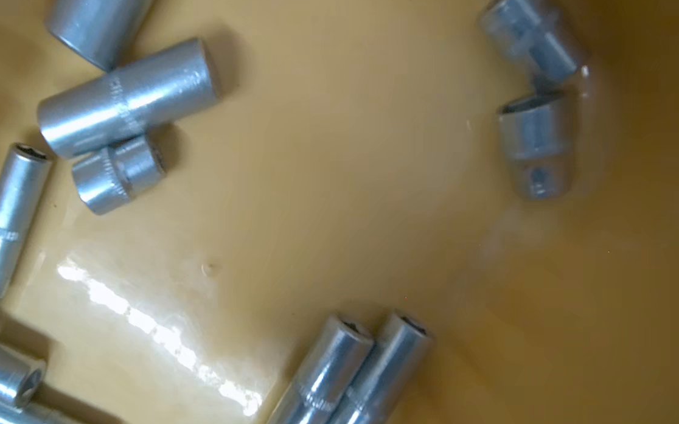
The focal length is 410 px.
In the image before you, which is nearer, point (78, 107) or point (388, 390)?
point (78, 107)

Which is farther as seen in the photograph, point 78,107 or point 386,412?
point 386,412

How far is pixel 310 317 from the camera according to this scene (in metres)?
0.12

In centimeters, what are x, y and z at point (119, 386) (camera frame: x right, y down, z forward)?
(-7.2, 5.4, 12.0)

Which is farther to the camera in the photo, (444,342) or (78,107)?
(444,342)

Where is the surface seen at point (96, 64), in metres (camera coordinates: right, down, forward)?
(-0.063, -0.036, 0.098)

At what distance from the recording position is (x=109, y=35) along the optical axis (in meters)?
0.10

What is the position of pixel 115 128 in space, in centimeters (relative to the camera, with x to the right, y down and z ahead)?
(-5.9, -2.1, 10.0)

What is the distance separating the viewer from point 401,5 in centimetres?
12.0

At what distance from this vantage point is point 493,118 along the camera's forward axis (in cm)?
12.6

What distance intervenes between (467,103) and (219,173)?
2.82 inches

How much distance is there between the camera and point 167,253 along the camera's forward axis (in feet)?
0.39

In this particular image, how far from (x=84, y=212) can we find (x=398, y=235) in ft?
0.31

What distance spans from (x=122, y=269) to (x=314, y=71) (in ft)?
0.26

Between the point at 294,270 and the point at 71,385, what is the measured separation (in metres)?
0.08

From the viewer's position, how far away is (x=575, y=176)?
4.87 inches

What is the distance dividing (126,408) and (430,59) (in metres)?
0.14

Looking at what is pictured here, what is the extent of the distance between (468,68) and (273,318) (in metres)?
0.09

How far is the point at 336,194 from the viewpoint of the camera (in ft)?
0.40

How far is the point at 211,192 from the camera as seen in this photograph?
118 mm

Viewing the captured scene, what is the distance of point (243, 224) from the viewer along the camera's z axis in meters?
0.12
